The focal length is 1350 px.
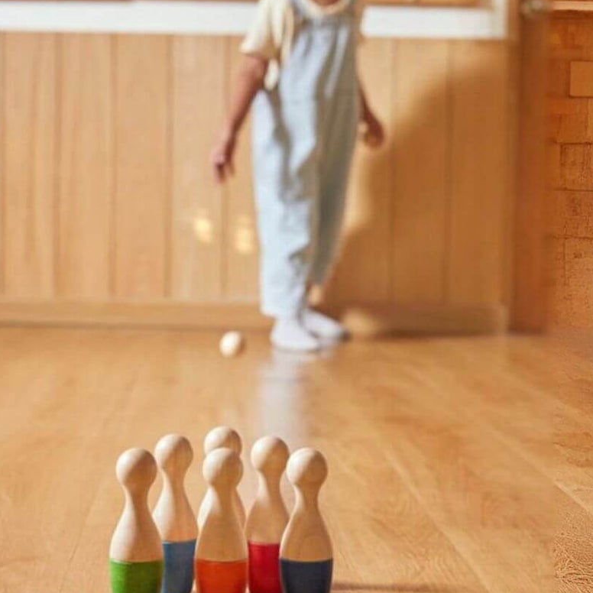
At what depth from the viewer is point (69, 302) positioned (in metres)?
1.99

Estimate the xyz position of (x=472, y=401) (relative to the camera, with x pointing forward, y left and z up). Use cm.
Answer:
(136, -18, -10)

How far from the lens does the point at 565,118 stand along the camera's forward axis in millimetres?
1080

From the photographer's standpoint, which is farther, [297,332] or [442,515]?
[297,332]

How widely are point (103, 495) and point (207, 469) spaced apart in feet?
0.96

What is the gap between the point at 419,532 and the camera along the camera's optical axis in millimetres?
841

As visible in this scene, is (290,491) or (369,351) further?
(369,351)

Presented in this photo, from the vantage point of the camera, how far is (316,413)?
1259mm

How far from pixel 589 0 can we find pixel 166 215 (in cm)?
114

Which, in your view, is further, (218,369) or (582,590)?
(218,369)

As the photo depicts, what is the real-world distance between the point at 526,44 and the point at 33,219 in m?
0.77

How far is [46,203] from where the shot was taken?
198cm

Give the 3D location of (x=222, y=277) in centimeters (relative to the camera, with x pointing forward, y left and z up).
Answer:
(198, 11, 3)

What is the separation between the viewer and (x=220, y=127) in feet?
6.41

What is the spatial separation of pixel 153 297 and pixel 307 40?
449 mm

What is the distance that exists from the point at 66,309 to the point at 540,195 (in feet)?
2.55

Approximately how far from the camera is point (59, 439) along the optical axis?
111cm

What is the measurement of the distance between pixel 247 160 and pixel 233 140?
174 mm

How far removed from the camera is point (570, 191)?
98cm

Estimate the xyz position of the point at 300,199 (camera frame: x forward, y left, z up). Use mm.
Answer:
(1815, -5, 130)

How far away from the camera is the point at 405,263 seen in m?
2.00

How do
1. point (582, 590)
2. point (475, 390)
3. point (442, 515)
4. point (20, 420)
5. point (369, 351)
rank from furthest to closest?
point (369, 351) → point (475, 390) → point (20, 420) → point (442, 515) → point (582, 590)

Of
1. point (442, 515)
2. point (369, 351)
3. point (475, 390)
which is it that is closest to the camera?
point (442, 515)
